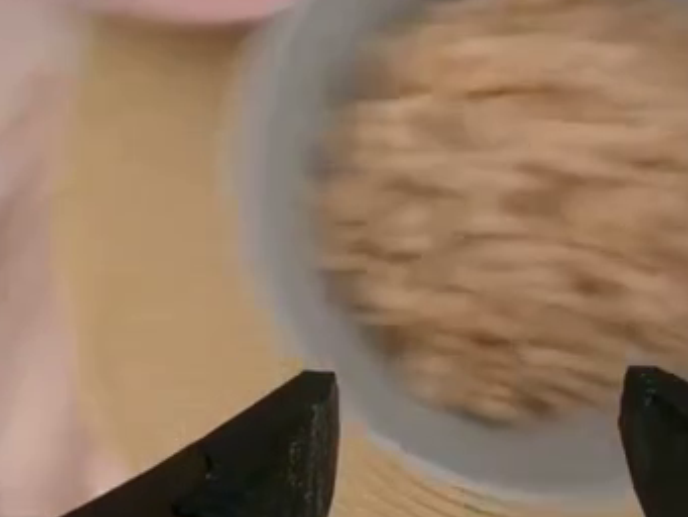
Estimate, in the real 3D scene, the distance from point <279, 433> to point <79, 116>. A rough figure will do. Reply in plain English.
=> The Euclidean distance from point <279, 433> to point <79, 116> measures 199 mm.
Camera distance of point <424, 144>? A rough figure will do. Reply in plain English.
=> Point <424, 144> sits 180 mm from the camera.
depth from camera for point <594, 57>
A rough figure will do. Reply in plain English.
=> The distance from the camera to point <594, 57> comes out to 172 mm.
